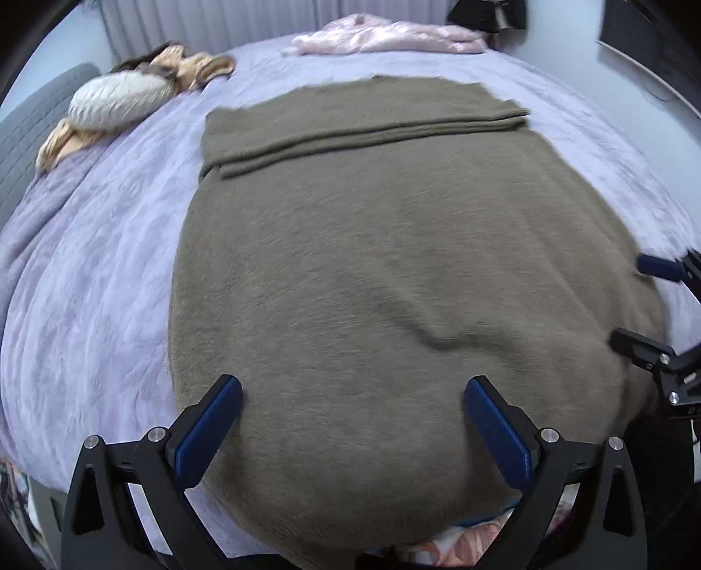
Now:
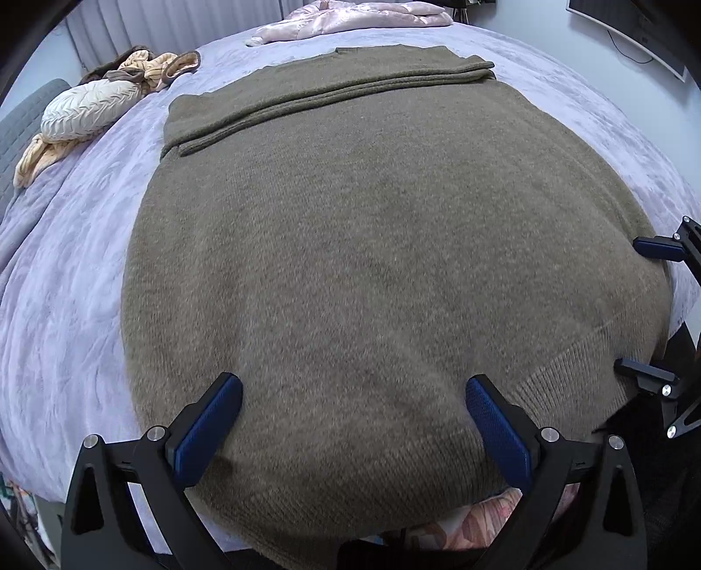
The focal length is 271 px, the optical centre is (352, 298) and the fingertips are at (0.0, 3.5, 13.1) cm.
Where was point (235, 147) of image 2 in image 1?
[281, 181]
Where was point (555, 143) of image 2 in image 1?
[579, 206]
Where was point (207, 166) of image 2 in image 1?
[252, 198]
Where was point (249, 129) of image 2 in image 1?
[294, 162]
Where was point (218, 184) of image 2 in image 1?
[267, 224]
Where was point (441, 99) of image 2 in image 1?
[479, 152]
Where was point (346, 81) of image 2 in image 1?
[390, 122]
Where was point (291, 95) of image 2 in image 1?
[337, 131]
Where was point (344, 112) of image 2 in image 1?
[388, 159]
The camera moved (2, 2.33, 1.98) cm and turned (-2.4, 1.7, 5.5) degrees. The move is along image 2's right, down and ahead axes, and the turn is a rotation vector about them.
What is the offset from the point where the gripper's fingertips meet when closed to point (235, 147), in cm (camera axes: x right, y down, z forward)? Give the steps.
Same point in image 1: (281, 181)
Lens distortion: too large to triangulate
Depth ~ 17.9 cm
Right of the camera ~ -9.4 cm
Down from the camera ~ -12.2 cm
From the fingertips = (right, down, depth) - fingertips = (-9.4, -12.2, 17.9) - (0.0, 3.5, 13.1) = (-9.4, -15.7, 4.8) cm
Would the fingertips close on that exact spot? no
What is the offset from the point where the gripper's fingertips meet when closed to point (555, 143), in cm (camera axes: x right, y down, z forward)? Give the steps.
Same point in image 1: (579, 206)
Lens distortion: too large to triangulate
Depth ~ 16.0 cm
Right of the camera ~ 18.3 cm
Down from the camera ~ -13.9 cm
From the fingertips = (right, down, depth) - fingertips = (18.3, -13.9, 16.0) - (0.0, 3.5, 13.1) = (18.3, -17.4, 2.9) cm
Would the fingertips close on that exact spot? no
